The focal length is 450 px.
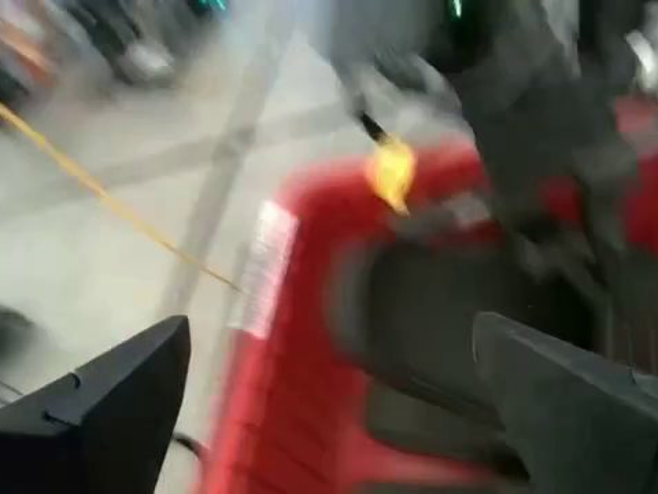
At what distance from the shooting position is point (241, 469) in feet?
1.114

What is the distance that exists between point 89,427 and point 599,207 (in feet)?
0.912

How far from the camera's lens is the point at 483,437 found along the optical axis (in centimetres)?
40.9

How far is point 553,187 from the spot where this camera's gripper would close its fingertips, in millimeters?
205

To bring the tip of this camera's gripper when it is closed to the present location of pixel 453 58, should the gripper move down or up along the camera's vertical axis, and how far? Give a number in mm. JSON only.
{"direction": "up", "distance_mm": 114}

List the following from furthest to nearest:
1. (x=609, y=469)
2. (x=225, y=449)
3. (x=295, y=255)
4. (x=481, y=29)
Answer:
(x=295, y=255) > (x=225, y=449) > (x=481, y=29) > (x=609, y=469)

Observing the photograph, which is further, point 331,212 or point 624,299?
point 331,212

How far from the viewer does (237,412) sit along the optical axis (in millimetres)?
374

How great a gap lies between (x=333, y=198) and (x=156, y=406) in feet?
1.513

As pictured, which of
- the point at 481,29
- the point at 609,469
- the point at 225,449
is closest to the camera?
the point at 609,469

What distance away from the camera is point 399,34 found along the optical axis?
0.217 meters

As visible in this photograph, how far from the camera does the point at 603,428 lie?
7.1cm

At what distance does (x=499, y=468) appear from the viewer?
1.313 ft

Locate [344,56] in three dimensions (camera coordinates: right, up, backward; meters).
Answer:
(0.008, 0.101, -0.237)

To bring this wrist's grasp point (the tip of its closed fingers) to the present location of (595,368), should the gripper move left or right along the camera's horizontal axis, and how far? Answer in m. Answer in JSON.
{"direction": "right", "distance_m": 0.045}

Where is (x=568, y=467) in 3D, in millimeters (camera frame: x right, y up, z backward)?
(41, -38, -79)

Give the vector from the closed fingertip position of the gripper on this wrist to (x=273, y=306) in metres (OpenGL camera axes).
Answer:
(-0.057, -0.039, -0.331)

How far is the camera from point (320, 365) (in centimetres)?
47.4

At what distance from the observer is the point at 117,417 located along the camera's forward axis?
0.067 meters

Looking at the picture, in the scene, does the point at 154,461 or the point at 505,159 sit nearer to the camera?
the point at 154,461

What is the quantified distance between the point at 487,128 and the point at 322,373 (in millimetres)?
313

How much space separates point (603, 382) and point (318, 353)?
0.416 m

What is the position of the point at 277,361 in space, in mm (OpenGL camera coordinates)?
(-49, -106, -407)

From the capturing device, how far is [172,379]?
0.295 feet

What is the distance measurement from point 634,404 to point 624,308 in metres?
0.274

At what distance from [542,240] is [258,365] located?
0.828ft

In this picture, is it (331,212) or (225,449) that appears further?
(331,212)
